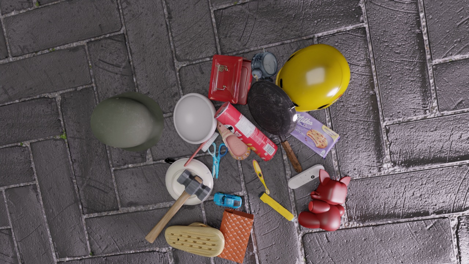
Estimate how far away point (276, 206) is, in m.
1.190
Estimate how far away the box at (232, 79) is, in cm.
115.4
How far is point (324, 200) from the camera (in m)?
1.054
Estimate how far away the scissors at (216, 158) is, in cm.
122.1
